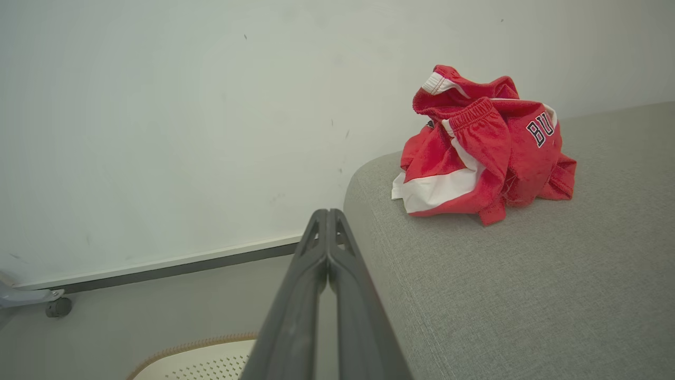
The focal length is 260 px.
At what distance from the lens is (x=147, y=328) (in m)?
0.666

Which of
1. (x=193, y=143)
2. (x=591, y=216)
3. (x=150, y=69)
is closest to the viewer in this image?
(x=591, y=216)

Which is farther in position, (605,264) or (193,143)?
(193,143)

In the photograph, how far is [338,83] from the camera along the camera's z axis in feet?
1.901

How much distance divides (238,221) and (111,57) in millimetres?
459

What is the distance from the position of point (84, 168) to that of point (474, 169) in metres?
0.860

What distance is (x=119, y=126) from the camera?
57.7 centimetres

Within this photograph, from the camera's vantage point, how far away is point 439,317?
24.1 cm

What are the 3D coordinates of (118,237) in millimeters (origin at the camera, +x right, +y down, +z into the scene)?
(-639, 76, 721)

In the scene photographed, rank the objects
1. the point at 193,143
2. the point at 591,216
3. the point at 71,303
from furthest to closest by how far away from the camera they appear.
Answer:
the point at 71,303
the point at 193,143
the point at 591,216

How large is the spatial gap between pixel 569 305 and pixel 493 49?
1.965 feet

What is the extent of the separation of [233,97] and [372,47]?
0.325 m

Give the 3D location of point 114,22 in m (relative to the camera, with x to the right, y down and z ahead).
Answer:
(-0.444, -0.372, 0.475)

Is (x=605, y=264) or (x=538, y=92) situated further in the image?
(x=538, y=92)

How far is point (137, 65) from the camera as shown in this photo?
0.520 metres

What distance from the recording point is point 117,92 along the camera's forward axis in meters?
0.541

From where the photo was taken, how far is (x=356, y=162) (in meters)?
0.681

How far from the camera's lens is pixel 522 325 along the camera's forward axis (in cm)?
20.2

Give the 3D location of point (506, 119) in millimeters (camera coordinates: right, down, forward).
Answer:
(192, -105, 290)

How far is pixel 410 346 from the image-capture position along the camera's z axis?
0.834ft

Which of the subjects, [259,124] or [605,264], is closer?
[605,264]

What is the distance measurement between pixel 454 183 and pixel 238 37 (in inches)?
20.40

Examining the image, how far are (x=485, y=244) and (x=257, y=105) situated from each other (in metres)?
0.543
